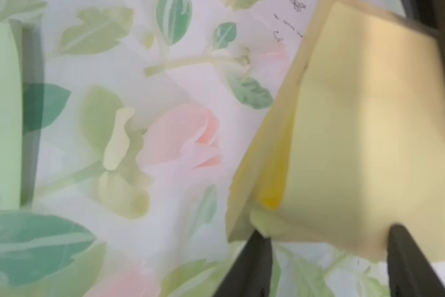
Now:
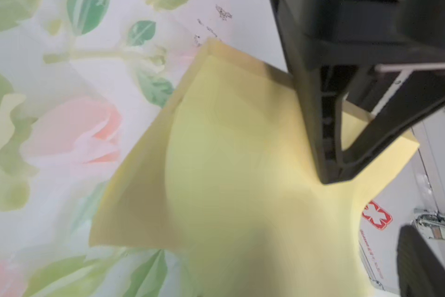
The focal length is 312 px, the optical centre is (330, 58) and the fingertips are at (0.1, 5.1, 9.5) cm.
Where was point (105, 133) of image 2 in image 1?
[206, 137]
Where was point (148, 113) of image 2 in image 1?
[241, 114]
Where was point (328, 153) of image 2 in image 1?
out of view
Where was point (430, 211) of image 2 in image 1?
out of view
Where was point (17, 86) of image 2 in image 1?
[126, 101]
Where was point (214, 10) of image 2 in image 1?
[288, 2]
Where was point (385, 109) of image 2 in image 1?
out of view
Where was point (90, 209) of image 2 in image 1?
[203, 213]
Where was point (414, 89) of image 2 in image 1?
out of view
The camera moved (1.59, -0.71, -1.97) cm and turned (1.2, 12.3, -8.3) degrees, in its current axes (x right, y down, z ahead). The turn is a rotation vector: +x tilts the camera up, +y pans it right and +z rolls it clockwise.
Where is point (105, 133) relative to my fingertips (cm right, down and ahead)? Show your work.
In image 1: (206, 137)
Lens distortion: small
Corrected for the turn = (206, 137) rotated by (-1.2, -12.3, 8.3) degrees = (106, 128)
Disparity in y = 128 − 133 = -5 px, too small to triangulate
Depth ≈ 18.5 cm
Right of the camera ≈ -13.3 cm
Down from the camera ≈ 4.1 cm
From the fingertips = (right, down, depth) − fingertips = (-13.3, 4.1, 18.5) − (0.1, 5.1, 9.5) = (-13.4, -1.0, 9.0) cm
Would the fingertips close on that exact spot? no
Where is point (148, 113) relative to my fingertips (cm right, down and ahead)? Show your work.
In image 1: (241, 114)
Lens distortion: small
Corrected for the turn = (241, 114) rotated by (-1.2, -12.3, 8.3) degrees = (154, 106)
Disparity in y = 106 − 113 = -7 px, too small to triangulate
Depth ≈ 20.5 cm
Right of the camera ≈ -11.9 cm
Down from the camera ≈ 3.4 cm
From the fingertips = (right, down, depth) − fingertips = (-11.9, 3.4, 20.5) − (0.1, 5.1, 9.5) = (-12.0, -1.7, 11.0) cm
Would the fingertips close on that exact spot? no
